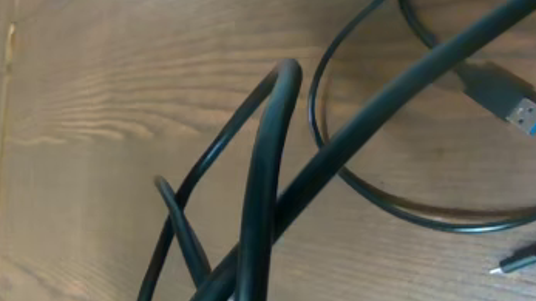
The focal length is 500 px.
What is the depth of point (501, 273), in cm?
23.2
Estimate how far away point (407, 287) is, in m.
0.27
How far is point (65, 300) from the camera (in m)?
0.62
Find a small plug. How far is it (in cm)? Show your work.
Location: (498, 88)
Edge pixels: (492, 111), (514, 76)
Size in pixels = sqrt((514 - 492)^2 + (111 - 76)^2) = 41 px
True size: about 2.0 cm
Depth = focal length * true size / size in pixels = 500 * 2.0 / 41 = 24.4 cm
